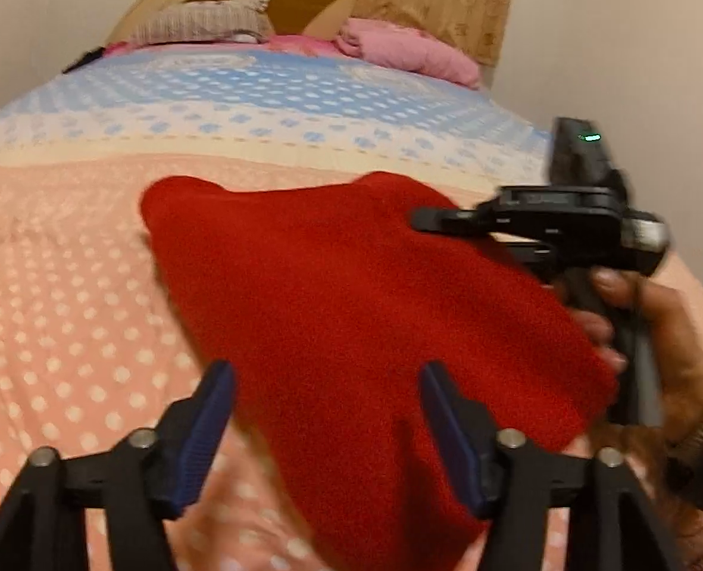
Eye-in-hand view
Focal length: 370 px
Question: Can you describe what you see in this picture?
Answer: A piece of red fabric lies on a bed with a polka-dot cover, while a person's hand at the right holds a black gripper device to it and another gripper's two fingers show at the bottom.

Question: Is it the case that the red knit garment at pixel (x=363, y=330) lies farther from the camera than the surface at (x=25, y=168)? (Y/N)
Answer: N

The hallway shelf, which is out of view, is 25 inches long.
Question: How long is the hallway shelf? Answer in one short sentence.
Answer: The hallway shelf is 25 inches long.

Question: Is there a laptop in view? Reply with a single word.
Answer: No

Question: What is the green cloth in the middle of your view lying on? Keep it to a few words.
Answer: The cloth is red; it's on a bed.

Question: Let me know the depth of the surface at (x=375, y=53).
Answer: approximately 1.163 m

